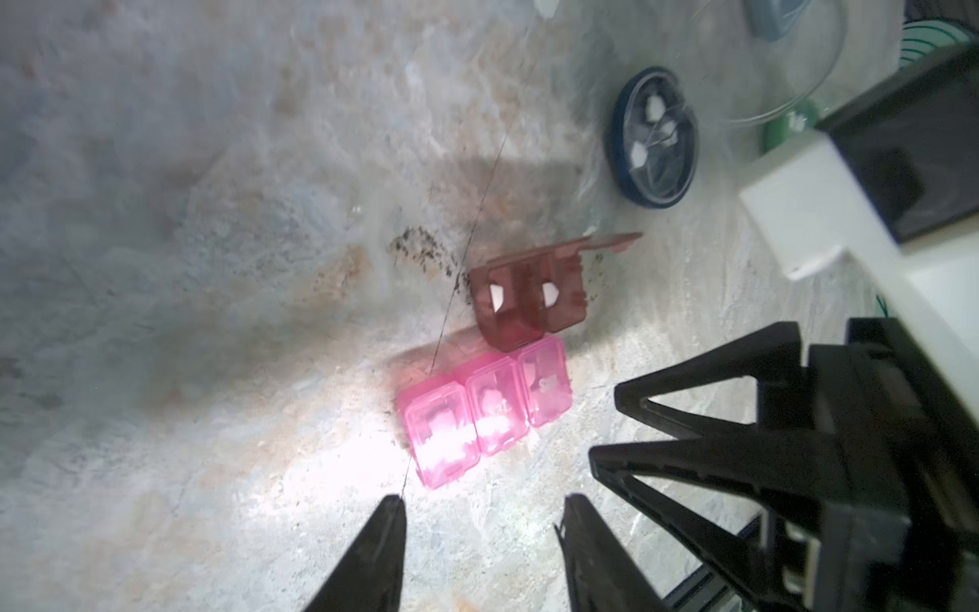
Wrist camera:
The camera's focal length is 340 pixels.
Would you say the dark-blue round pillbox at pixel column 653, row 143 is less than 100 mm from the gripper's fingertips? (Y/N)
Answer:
N.
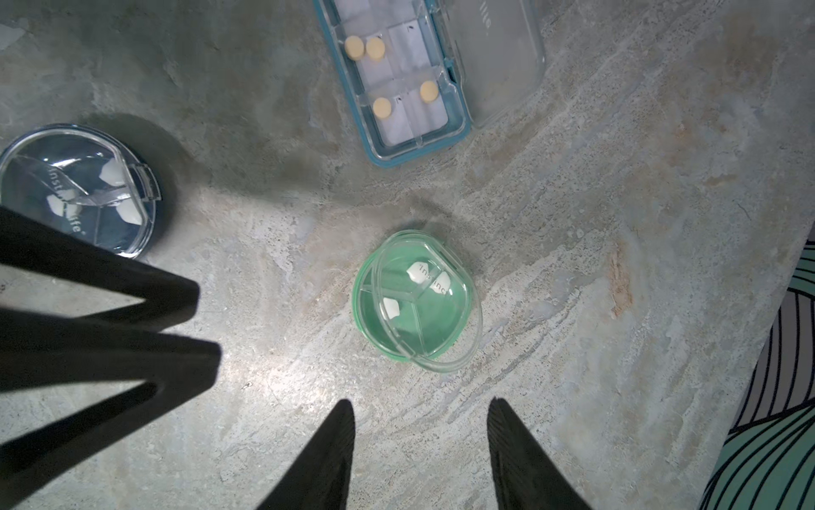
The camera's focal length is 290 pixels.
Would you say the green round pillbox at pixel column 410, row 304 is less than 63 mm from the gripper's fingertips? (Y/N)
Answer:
N.
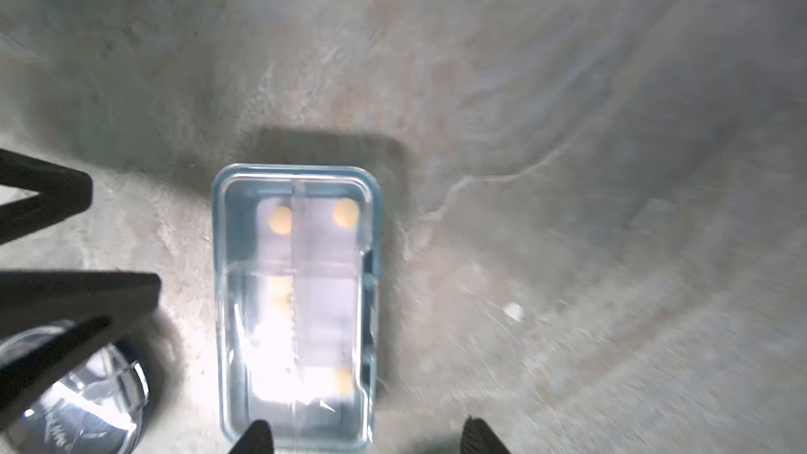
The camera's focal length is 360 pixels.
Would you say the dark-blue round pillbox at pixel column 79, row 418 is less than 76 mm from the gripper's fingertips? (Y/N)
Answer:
N.
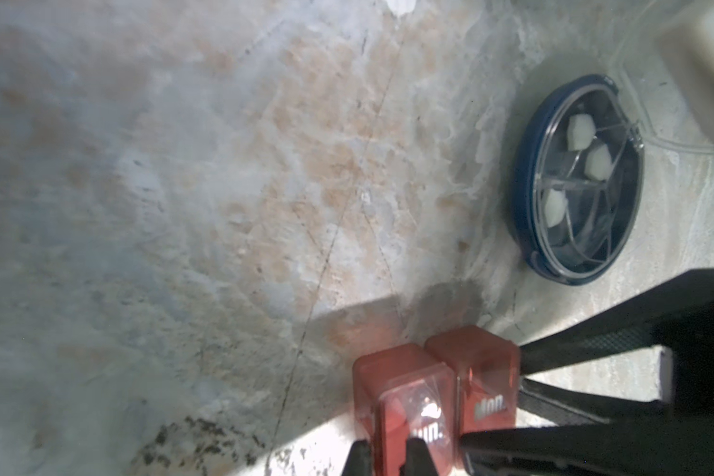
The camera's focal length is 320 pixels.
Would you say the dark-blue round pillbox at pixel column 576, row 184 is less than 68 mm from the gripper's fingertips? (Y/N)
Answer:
N.
